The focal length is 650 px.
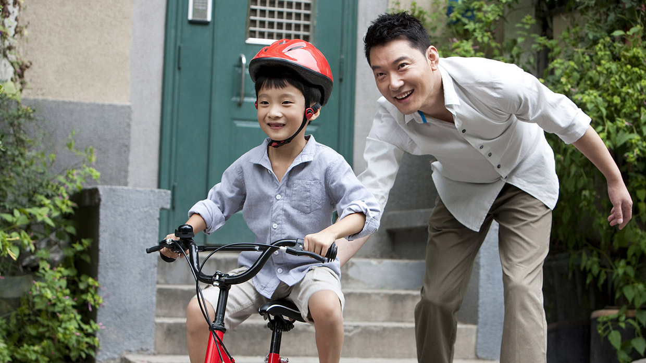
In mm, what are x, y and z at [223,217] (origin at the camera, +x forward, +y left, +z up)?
(2510, 382, -138)

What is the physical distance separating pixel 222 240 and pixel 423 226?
1.66 m

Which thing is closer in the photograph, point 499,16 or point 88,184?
point 88,184

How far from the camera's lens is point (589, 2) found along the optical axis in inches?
202

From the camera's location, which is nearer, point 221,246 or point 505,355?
point 221,246

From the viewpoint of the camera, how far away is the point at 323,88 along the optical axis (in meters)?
2.50

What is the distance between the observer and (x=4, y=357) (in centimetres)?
375

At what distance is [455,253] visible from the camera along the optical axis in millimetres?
3141

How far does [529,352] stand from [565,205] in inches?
95.6

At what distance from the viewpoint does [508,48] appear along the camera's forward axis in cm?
547

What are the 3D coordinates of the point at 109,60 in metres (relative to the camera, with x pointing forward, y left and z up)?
(5.23, 1.70, 0.97)

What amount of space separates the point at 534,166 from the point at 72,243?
10.3 ft

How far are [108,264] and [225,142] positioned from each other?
1.70 meters

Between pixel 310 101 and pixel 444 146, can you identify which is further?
pixel 444 146

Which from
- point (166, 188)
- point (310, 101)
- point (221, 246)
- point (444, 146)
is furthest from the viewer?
point (166, 188)

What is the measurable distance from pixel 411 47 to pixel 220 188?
971 millimetres

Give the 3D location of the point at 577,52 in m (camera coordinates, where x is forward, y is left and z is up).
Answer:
(4.99, -1.94, 0.98)

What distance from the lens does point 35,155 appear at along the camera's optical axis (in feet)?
14.8

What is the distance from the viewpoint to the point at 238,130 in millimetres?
5512

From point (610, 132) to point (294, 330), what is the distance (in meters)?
2.49

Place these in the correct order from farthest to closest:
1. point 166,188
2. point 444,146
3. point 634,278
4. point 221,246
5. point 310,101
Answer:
1. point 166,188
2. point 634,278
3. point 444,146
4. point 310,101
5. point 221,246

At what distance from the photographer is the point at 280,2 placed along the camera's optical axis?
18.7 feet

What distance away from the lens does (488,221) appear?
10.5ft
